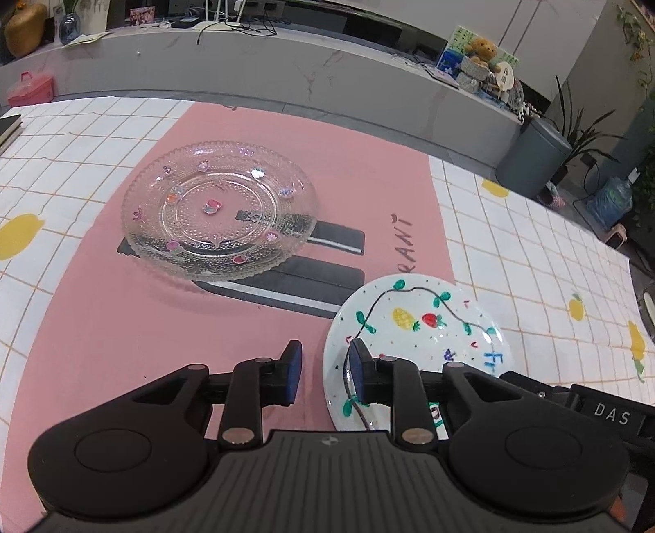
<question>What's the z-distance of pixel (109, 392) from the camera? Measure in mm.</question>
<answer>Pixel (109, 392) sits about 128 millimetres away.</answer>
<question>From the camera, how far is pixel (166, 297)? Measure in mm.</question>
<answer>Its depth is about 171 millimetres.</answer>
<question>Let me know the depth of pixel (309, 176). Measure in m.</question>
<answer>That's 0.267 metres.</answer>
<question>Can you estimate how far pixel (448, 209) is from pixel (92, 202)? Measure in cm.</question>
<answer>About 33.8 centimetres apart.</answer>
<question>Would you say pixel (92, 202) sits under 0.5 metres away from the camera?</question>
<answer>Yes</answer>
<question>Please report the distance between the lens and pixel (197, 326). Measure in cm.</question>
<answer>Estimated at 16.6 centimetres.</answer>
